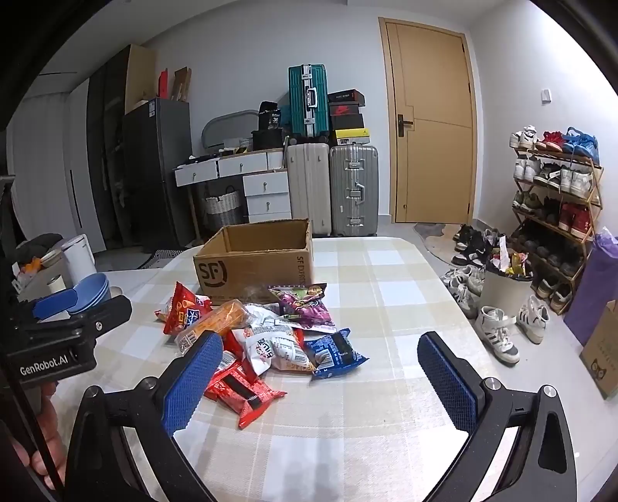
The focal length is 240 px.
1. Pixel (376, 437) vs pixel (380, 151): is the first one farther from the camera? Yes or no?
No.
2. If I'm looking through this camera, how far away is pixel (192, 356)? Write numbers in words.
Eight centimetres.
3. Work out how far pixel (459, 398) is from the camera's viewpoint. Write numbers in words.
Six centimetres.
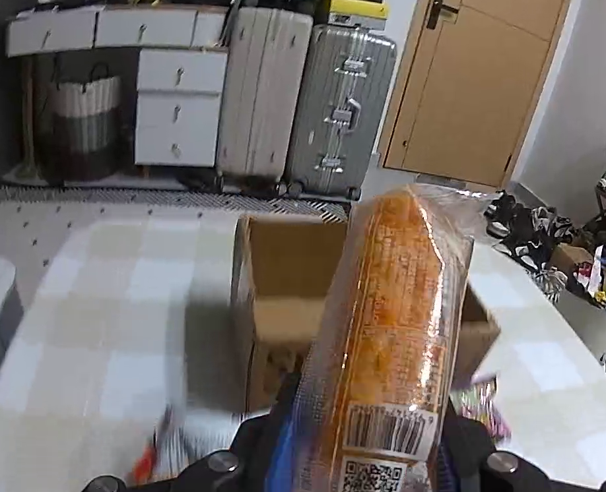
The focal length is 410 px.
4. Pixel (448, 171) vs pixel (587, 281): is the first one farther from the camera? Yes or no?
Yes.
5. If I'm looking through this camera, how far away is pixel (177, 434)? Write numbers in words.
Twenty-seven centimetres.
6. Work out how far pixel (379, 361) is from the camera's viewpoint. Write numbers in words.
Nine centimetres.
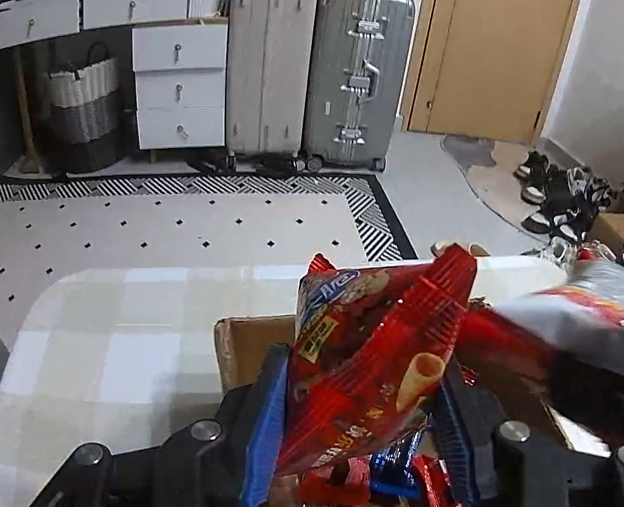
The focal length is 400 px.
7. Pixel (479, 105) vs pixel (165, 226): is the first one farther from the camera? Yes or no?
Yes.
8. If I'm looking through this camera, how far away is pixel (271, 2)? Write numbers in words.
One hundred twenty centimetres.
9. Work out how far pixel (274, 160) is from the camera's viewpoint. Write numbers in words.
One hundred sixty centimetres.
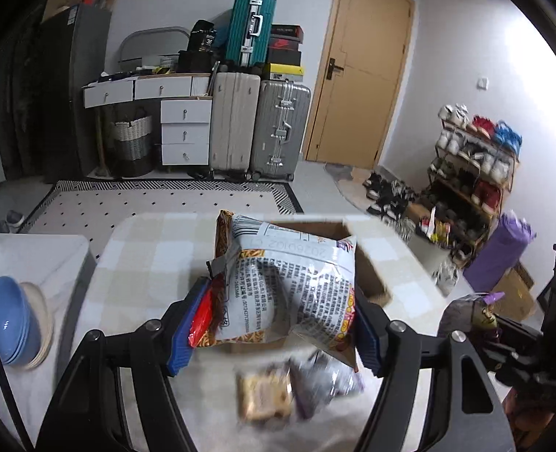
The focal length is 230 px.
10. Pixel (308, 128) vs pixel (239, 306): is the first one farther from the camera? Yes or no?
Yes.
11. If I'm looking through this camera, how far away is pixel (324, 72)? Write numbers in words.
One hundred seventy-six centimetres.
12. Work out how far pixel (322, 339) is from the camera's viewpoint. Write numbers in words.
Nine centimetres.
